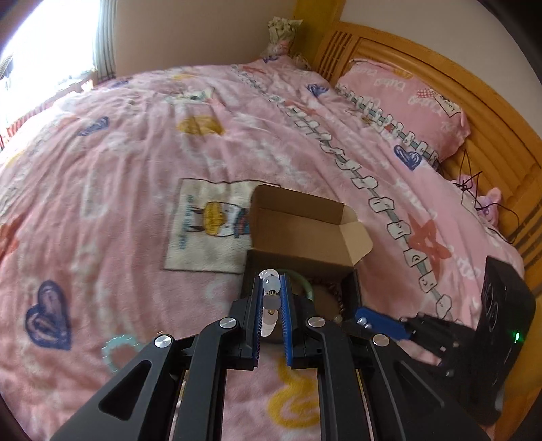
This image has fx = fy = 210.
Work out which of the spot at <210, 222> and the spot at <327, 110> is closer to the camera. Reply in plain English.
Answer: The spot at <210, 222> sits closer.
Tell me the distance from the viewpoint to the spot at <172, 217>. A rough figure will do. Reply in plain English.
Answer: Looks like 29 cm.
Along the optical axis, what's the offset from the spot at <130, 344> to the spot at <304, 127>? A rough figure will do. Reply in plain English.
Answer: 34 cm behind.
Let me check the distance from the spot at <210, 222> to the spot at <327, 110>. A rough figure will do. Reply in plain English.
Answer: Close to 64 cm.
